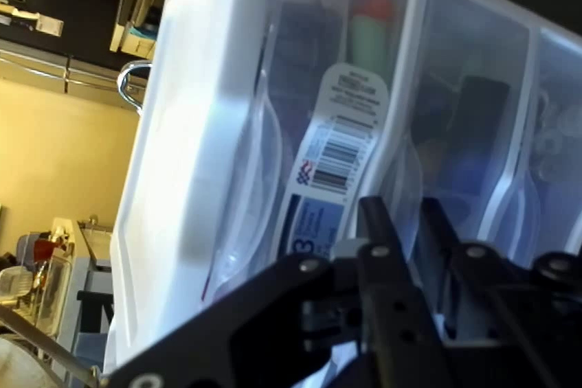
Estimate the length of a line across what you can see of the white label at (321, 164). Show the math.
Actual size ≈ 2.2 cm
Opposite edges: (296, 156), (360, 178)
Apparent size = sqrt((360 - 296)^2 + (178 - 156)^2) = 68 px
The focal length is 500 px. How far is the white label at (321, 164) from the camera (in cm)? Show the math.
Distance = focal length * actual size / apparent size = 500 * 2.2 / 68 = 16.2 cm
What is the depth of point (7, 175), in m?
3.403
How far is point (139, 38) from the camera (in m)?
2.717
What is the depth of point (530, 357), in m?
0.085
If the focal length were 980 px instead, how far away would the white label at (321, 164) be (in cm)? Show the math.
Distance = focal length * actual size / apparent size = 980 * 2.2 / 68 = 31.7 cm
